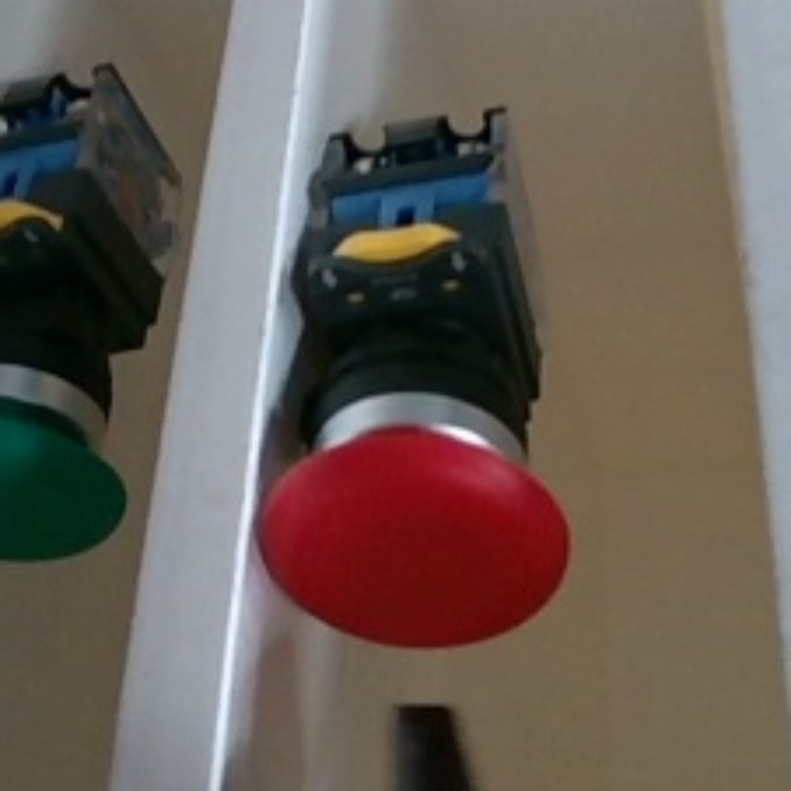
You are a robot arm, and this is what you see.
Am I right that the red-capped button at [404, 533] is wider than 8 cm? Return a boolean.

False

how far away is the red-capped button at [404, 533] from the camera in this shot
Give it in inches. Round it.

6

